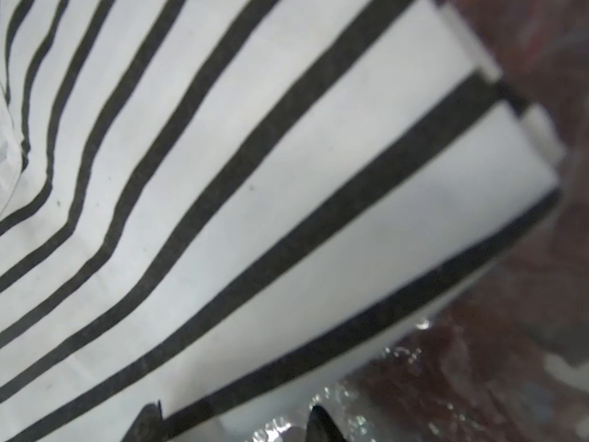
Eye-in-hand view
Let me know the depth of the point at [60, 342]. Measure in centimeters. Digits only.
11.5

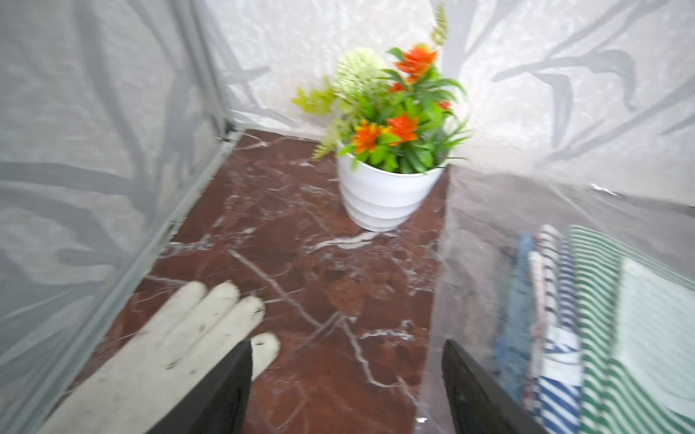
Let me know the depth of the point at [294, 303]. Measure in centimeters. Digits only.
26.3

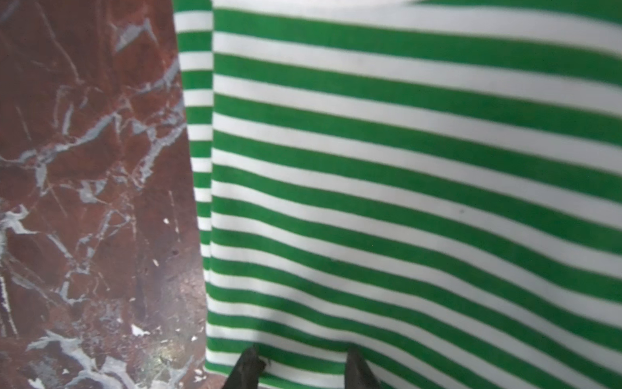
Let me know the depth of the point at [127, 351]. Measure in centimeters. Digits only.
11.8

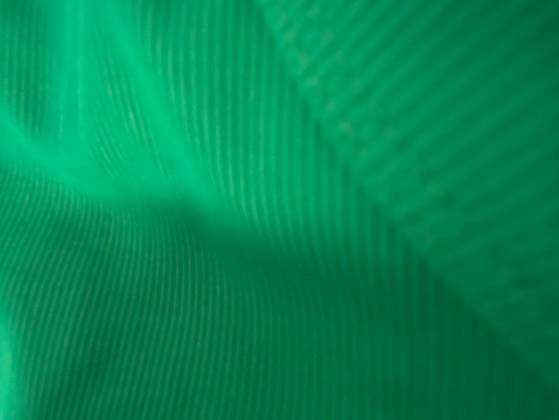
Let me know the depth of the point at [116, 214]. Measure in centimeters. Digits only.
6.3

